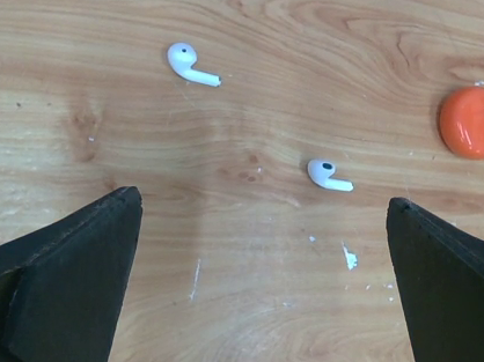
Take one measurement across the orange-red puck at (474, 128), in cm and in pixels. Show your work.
Real span ≈ 4.7 cm
Opposite edges: (474, 87), (474, 159)
Apparent span = 159 - 87 = 72 px
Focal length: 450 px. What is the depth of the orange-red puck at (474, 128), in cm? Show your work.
Depth = focal length · real span / apparent span = 450 · 4.7 / 72 = 29.4 cm
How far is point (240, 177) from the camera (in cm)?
25.6
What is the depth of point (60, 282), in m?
0.093
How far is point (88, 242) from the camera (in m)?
0.107
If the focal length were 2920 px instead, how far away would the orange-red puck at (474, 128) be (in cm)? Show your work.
Depth = focal length · real span / apparent span = 2920 · 4.7 / 72 = 190.6 cm
